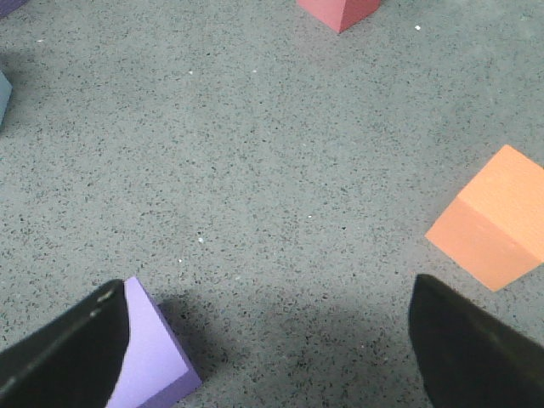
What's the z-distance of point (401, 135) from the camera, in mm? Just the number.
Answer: 362
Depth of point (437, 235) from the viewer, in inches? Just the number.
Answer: 11.9
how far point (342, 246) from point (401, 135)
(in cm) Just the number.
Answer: 11.9
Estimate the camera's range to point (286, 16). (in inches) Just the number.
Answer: 17.0
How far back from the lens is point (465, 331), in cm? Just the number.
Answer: 8.9
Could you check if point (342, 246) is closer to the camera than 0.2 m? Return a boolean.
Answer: false
